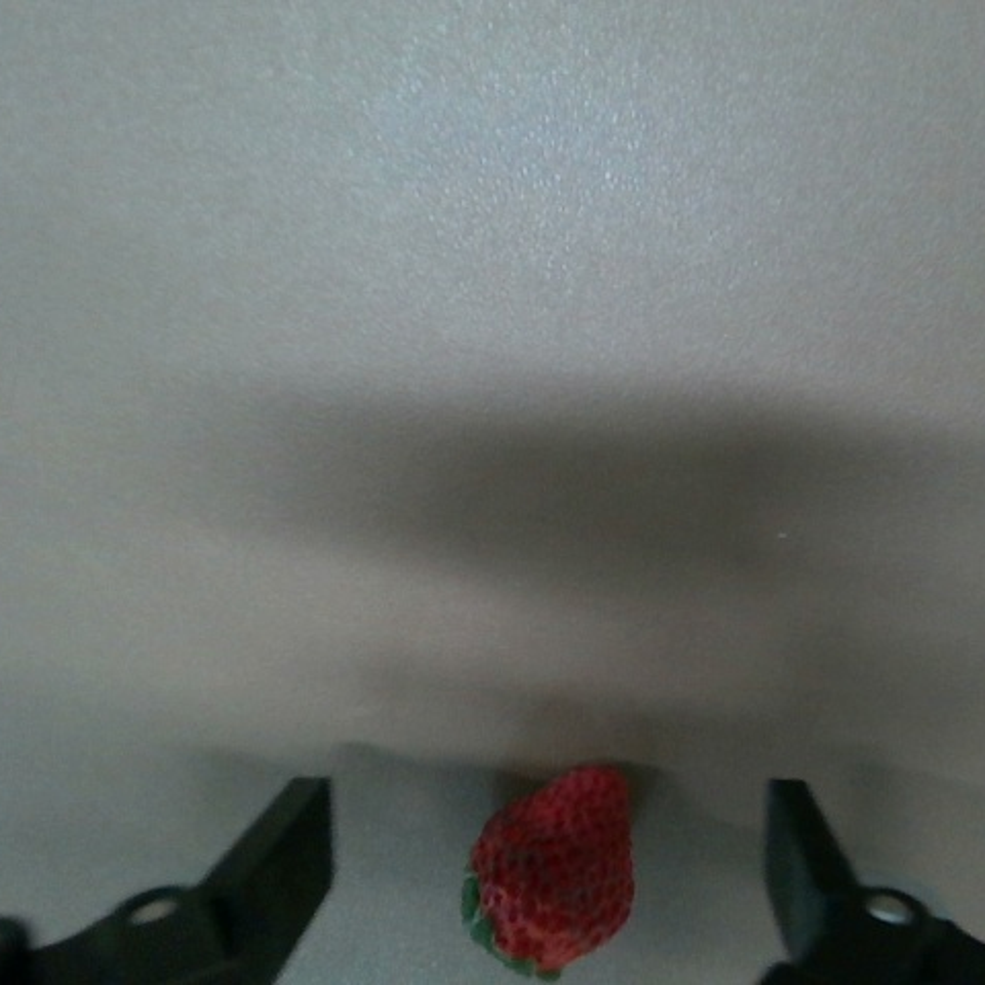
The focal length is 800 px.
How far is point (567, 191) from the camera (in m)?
0.138
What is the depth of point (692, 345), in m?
0.144
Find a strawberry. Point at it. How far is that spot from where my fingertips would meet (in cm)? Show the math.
Where the fingertips would meet: at (549, 802), depth: about 16.4 cm
Strawberry: at (548, 883), depth: about 14.3 cm
Ahead = object depth - fingertip depth = 14.3 - 16.4 = -2.1 cm
Right of the fingertips: about 0.1 cm
Down from the fingertips: about 0.7 cm
Straight-line distance = sqrt(ahead^2 + right^2 + down^2) = sqrt((-2.1)^2 + 0.1^2 + 0.7^2) = 2.2 cm
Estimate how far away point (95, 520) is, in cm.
15.2
